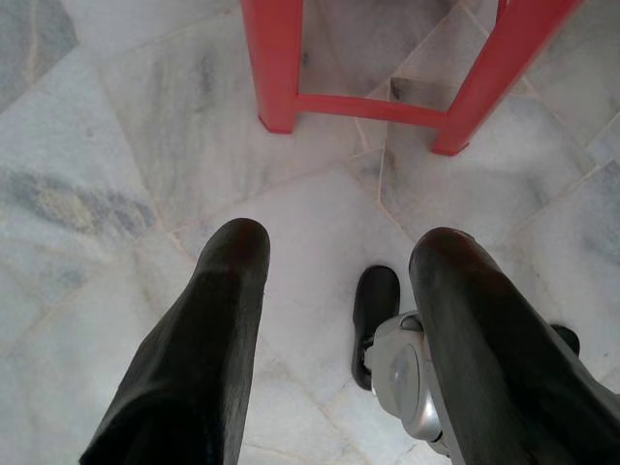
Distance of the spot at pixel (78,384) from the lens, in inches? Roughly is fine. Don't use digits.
Twenty-five inches
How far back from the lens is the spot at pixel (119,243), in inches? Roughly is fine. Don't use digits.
Twenty-five inches
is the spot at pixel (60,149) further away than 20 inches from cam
Yes
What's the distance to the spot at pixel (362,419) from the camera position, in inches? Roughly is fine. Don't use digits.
Twenty-five inches
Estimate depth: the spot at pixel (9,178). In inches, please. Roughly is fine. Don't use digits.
Twenty-six inches
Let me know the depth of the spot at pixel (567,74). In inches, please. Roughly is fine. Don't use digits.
Twenty-five inches
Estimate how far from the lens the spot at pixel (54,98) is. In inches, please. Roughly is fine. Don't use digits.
Twenty-six inches
